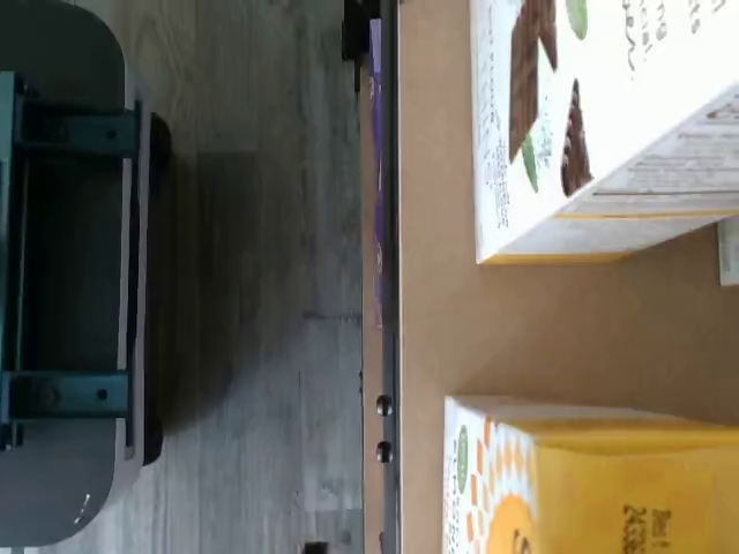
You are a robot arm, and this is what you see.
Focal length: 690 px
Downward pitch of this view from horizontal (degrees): 83
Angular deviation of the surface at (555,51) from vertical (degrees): 1
